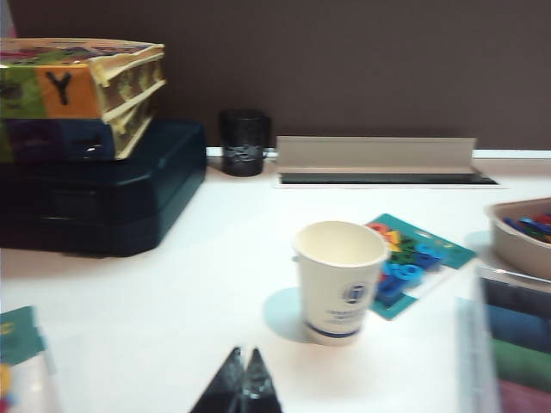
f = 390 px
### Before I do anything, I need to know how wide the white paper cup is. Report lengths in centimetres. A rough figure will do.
Maybe 6 centimetres.

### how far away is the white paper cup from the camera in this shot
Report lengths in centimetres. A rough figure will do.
35 centimetres.

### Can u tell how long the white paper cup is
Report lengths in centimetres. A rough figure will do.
Maybe 10 centimetres.

